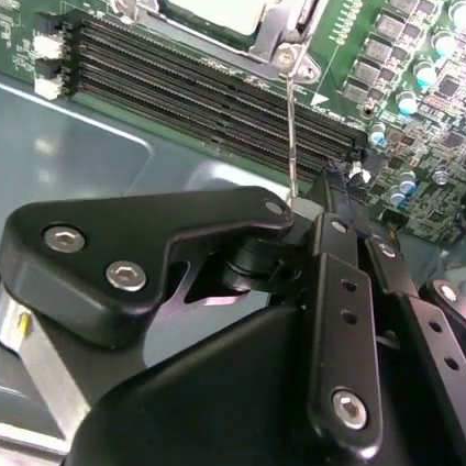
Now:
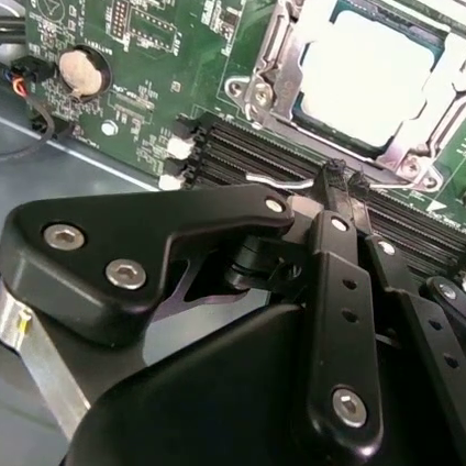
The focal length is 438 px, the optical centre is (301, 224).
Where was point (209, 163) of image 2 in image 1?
[87, 66]
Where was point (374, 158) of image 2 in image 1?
[247, 50]
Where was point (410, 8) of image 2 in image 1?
out of view
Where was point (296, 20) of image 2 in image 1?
out of view
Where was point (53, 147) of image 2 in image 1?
out of view
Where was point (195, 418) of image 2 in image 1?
on the gripper
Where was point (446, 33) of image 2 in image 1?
out of view
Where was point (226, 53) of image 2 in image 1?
out of view
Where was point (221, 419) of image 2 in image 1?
on the gripper
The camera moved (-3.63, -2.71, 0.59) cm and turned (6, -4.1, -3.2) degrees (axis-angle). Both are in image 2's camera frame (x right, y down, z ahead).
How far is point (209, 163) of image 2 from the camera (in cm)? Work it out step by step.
Same point in image 1: (87, 66)
Lens distortion: small
Corrected for the turn = (87, 66) rotated by (-6, 4.1, 3.2) degrees = (138, 110)
Shift in x = 138 - 209 = -71 px
Pixels from centre = 138 - 301 = -163 px
Depth = (focal length · move right - pixels from centre · move ahead) / shift = (438 · (-3.63) - (-163) · 0.59) / (-71) = (-1589.94 - (-96.17)) / (-71) = -1493.77 / (-71) = 21.0 cm
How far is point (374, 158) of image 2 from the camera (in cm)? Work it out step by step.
Same point in image 1: (247, 50)
Lens distortion: small
Corrected for the turn = (247, 50) rotated by (-6, 4.1, 3.2) degrees = (288, 100)
Shift in x = 288 - 374 = -86 px
Pixels from centre = 288 - 301 = -13 px
Depth = (focal length · move right - pixels from centre · move ahead) / shift = (438 · (-3.63) - (-13) · 0.59) / (-86) = (-1589.94 - (-7.67)) / (-86) = -1582.27 / (-86) = 18.4 cm
